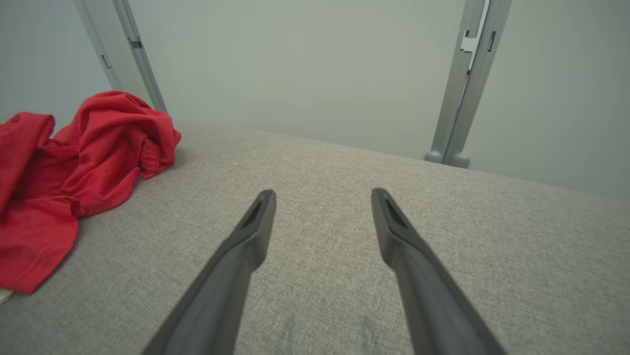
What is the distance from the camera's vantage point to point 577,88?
0.40 meters

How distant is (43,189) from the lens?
22.9 cm

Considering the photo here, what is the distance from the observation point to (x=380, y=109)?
0.55 meters

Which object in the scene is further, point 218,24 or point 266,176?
point 218,24

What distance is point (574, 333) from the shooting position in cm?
13.0

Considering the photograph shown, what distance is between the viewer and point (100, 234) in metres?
0.21

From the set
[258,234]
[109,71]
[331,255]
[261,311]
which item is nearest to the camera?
[258,234]

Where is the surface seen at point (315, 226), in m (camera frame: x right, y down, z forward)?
(0.000, 0.043, 0.205)

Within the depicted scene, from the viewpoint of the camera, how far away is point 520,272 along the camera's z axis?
0.540 feet

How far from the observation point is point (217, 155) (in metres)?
0.32

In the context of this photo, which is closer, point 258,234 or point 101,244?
point 258,234

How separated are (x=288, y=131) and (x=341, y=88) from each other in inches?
7.72

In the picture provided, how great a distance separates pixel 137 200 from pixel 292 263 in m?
0.18

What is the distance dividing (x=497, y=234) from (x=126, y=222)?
0.32 meters

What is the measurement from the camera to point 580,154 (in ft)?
1.46

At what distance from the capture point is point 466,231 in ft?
0.65

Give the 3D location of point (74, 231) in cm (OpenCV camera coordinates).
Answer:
(-20.8, 4.8, 20.0)

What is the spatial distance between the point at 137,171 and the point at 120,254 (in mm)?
109

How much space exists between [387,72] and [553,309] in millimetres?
475

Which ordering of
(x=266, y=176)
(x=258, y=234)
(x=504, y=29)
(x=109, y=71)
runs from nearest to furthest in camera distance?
(x=258, y=234)
(x=266, y=176)
(x=504, y=29)
(x=109, y=71)

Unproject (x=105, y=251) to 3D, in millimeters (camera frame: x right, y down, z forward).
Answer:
(-172, 62, 193)

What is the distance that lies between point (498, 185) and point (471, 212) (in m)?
0.07

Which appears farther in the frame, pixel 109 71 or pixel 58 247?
pixel 109 71
